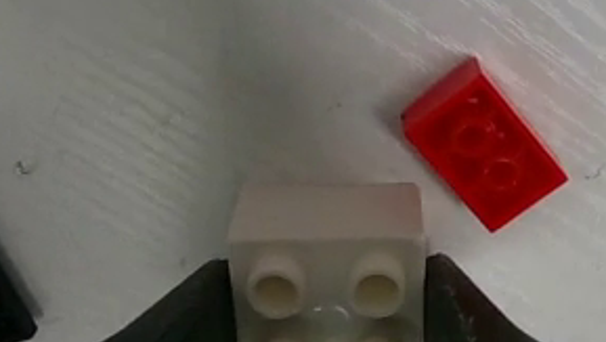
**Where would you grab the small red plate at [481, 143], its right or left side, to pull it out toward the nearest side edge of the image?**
Right.

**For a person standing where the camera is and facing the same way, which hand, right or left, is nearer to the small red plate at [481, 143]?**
Right.

